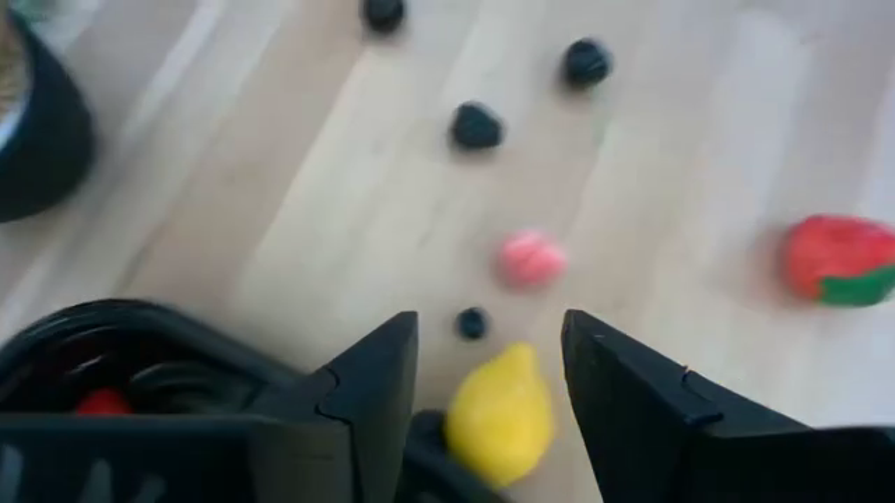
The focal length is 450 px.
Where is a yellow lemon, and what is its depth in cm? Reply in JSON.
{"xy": [499, 411], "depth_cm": 18.7}
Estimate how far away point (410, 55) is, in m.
0.251
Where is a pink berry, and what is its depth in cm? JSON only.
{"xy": [532, 259], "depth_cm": 21.4}
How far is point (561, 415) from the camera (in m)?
0.218
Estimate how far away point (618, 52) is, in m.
0.260
